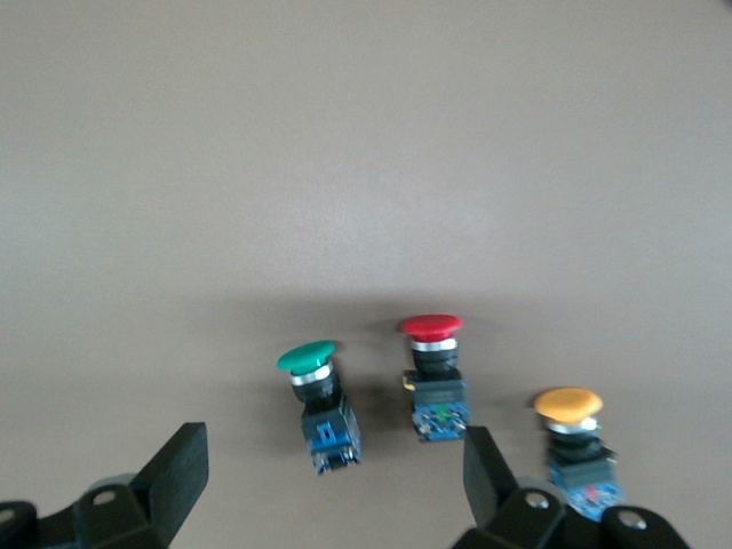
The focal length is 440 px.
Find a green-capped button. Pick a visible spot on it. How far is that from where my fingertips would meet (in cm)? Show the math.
Where the fingertips would meet: pixel (339, 437), depth ≈ 16.4 cm
Green-capped button: pixel (309, 357), depth ≈ 27.3 cm
Ahead = object depth - fingertip depth = 27.3 - 16.4 = 10.9 cm
Right of the fingertips ≈ -2.6 cm
Down from the fingertips ≈ -1.0 cm
Total distance = √(ahead² + right² + down²) = √(10.9² + (-2.6)² + (-1.0)²) = 11.3 cm
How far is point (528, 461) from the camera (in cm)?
30.9
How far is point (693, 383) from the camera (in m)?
0.304
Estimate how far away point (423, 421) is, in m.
0.285
